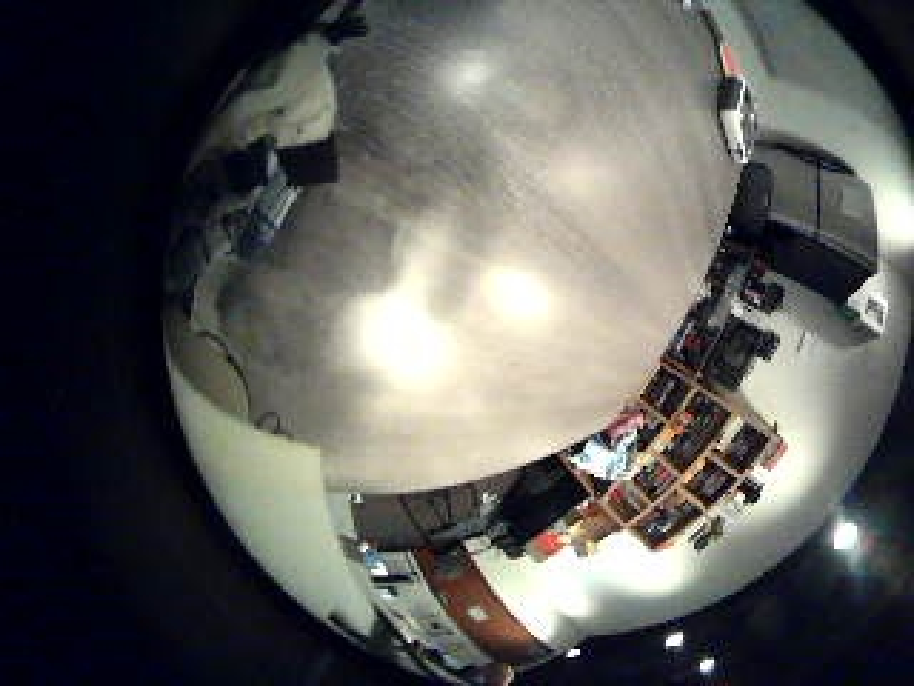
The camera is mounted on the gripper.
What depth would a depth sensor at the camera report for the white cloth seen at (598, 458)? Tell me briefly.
The estimated depth of the white cloth seen at (598, 458) from the camera is 1.056 m.
